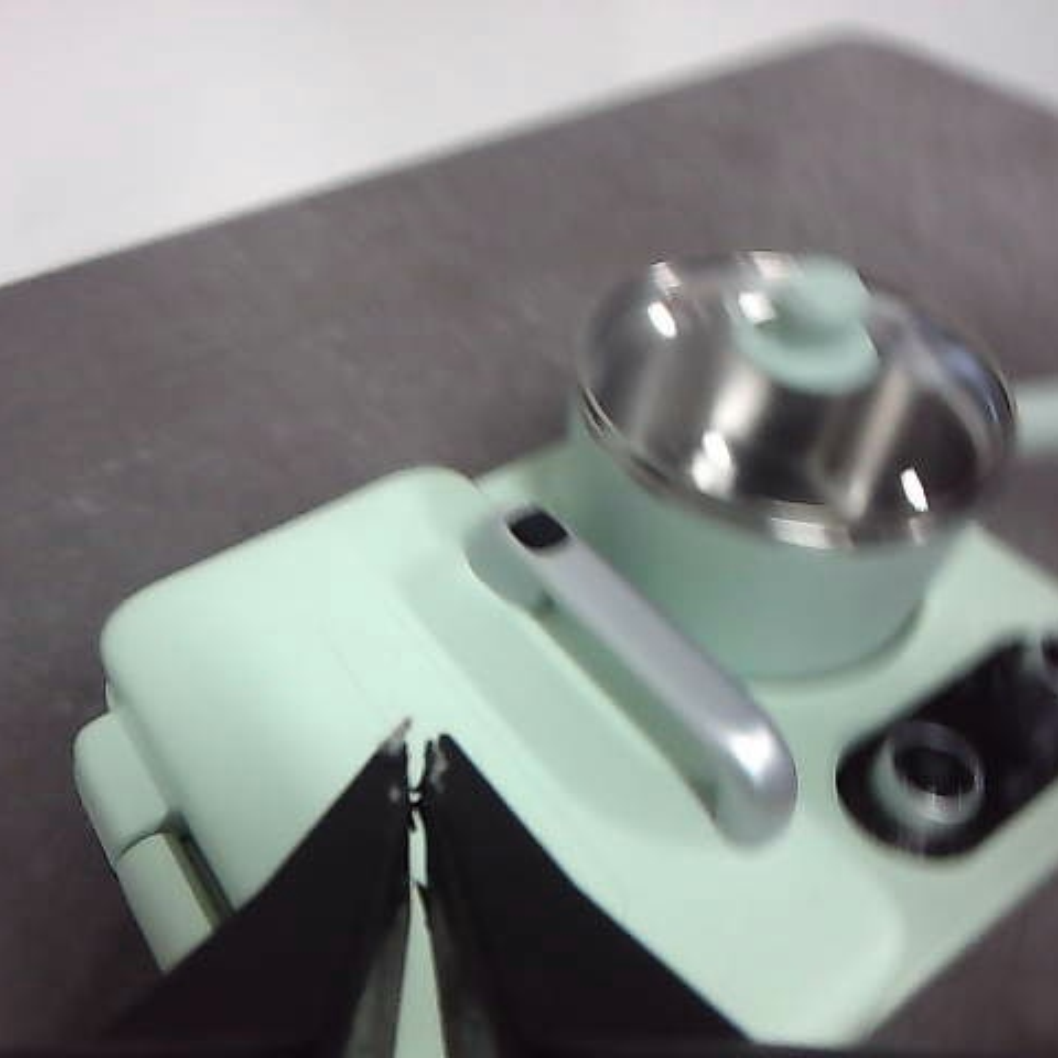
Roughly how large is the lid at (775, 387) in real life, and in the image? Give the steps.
Physical size ≈ 15.2 cm
Opposite edges: (597, 319), (998, 473)
Apparent size = √((998 - 597)² + (473 - 319)²) = 430 px
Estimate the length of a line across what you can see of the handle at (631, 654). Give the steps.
Physical size ≈ 13.3 cm
Opposite edges: (503, 519), (788, 819)
Apparent size = √((788 - 503)² + (819 - 519)²) = 414 px
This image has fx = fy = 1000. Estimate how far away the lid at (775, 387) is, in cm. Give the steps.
Depth = focal length × physical size / apparent size = 1000 × 15.2 / 430 = 35.3 cm
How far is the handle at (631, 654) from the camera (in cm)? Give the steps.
Depth = focal length × physical size / apparent size = 1000 × 13.3 / 414 = 32.1 cm
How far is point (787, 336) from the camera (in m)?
0.354
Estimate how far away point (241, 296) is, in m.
0.670
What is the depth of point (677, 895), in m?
0.297
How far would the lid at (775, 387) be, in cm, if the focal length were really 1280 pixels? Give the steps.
Depth = focal length × physical size / apparent size = 1280 × 15.2 / 430 = 45.2 cm
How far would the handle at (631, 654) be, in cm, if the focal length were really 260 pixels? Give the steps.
Depth = focal length × physical size / apparent size = 260 × 13.3 / 414 = 8.4 cm
